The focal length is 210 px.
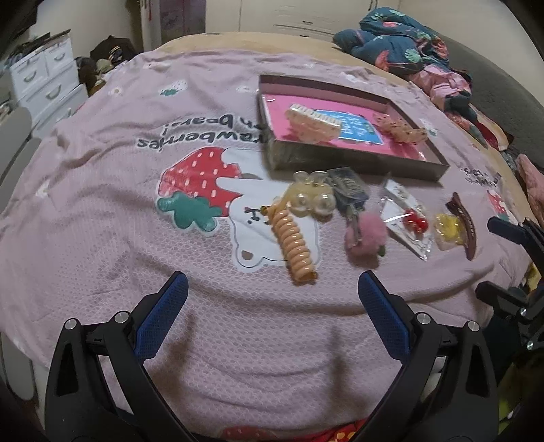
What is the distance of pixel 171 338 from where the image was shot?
0.117 m

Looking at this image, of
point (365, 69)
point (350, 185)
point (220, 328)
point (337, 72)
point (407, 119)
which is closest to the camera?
point (220, 328)

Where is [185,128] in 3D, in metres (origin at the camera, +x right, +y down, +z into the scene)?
(-0.117, -0.119, 0.248)

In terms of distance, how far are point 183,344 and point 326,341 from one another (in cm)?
10.3

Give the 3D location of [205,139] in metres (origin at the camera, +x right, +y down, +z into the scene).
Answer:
(-0.083, -0.096, 0.241)

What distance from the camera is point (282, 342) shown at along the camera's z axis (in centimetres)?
12.7

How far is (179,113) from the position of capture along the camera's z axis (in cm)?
26.6

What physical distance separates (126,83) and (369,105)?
1.854ft

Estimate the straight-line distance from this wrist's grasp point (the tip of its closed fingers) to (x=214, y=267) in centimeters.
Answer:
4.8

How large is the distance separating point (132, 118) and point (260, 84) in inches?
8.88

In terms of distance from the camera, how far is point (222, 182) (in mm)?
204

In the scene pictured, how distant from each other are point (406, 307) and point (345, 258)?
102mm

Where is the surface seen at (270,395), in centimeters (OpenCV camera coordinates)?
(-0.1, 12.2, 10.4)

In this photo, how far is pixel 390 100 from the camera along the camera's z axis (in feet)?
1.208

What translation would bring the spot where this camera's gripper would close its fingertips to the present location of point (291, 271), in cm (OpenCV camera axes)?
(1.5, 0.7, 2.4)

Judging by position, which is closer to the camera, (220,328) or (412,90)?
(220,328)

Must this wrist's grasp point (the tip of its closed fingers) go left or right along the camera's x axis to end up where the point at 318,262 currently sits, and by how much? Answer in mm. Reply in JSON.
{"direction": "right", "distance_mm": 39}

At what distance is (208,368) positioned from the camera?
11.0cm

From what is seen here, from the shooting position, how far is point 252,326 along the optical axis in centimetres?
13.1

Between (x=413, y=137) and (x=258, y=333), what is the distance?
1.190ft

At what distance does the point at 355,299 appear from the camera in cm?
14.7

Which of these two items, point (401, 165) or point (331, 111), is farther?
point (331, 111)

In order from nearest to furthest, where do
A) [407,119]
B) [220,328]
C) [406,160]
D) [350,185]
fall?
[220,328] < [350,185] < [406,160] < [407,119]

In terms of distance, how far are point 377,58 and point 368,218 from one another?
1253 millimetres

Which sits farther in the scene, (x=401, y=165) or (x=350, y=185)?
(x=401, y=165)

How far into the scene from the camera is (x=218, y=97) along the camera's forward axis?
29.9 centimetres

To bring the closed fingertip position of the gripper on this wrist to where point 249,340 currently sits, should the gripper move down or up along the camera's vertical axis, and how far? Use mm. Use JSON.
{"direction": "down", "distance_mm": 50}
